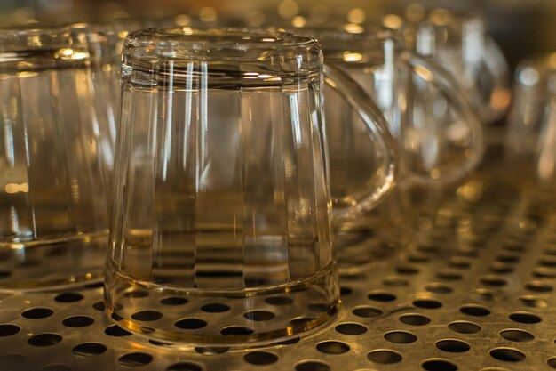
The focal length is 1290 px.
Find the true width of the drinking glass near (227, 188).
a. 2.0cm
b. 4.2cm
c. 8.9cm
d. 18.8cm
c.
From the image, estimate how long the glass base near (222, 310) really is.
a. 1.9cm
b. 15.0cm
c. 3.8cm
d. 7.6cm
d.
How far from the camera would you say the drinking glass near (227, 188) is?
a. 42.4cm
b. 64.9cm
a.
Estimate the actual length of the metal drainage hole near (401, 337).
a. 1.1cm
b. 2.2cm
c. 4.5cm
a.
What's the distance to the metal drainage hole near (401, 337) from the camera position?
a. 42.7cm
b. 23.8cm
a.
